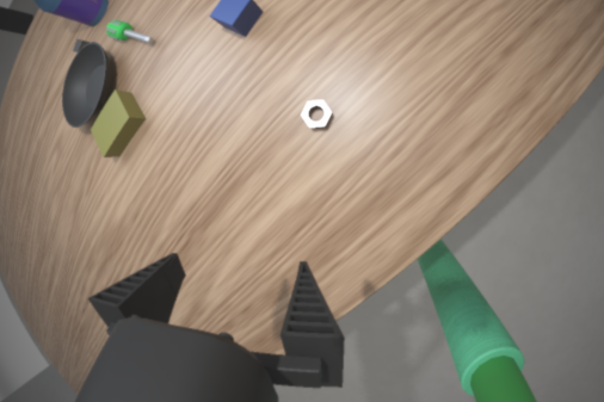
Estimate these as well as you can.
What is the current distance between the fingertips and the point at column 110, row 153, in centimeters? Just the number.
31.8

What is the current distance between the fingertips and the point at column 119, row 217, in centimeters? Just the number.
34.0

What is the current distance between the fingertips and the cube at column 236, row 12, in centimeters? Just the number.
25.5

